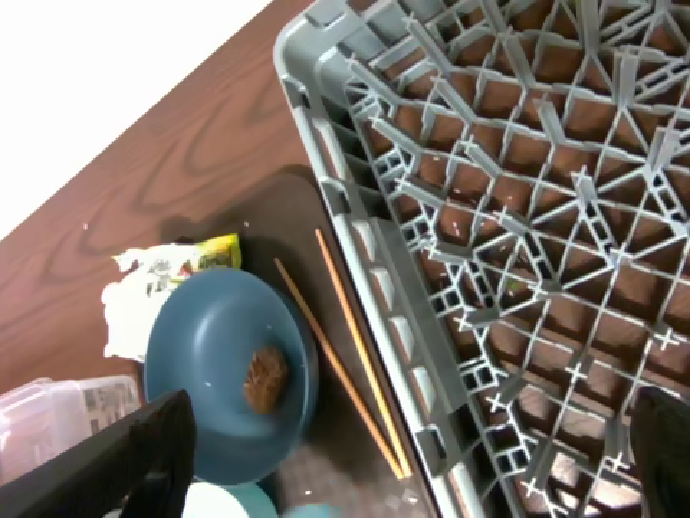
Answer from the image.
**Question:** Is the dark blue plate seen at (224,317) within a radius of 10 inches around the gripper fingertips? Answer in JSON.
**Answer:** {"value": false}

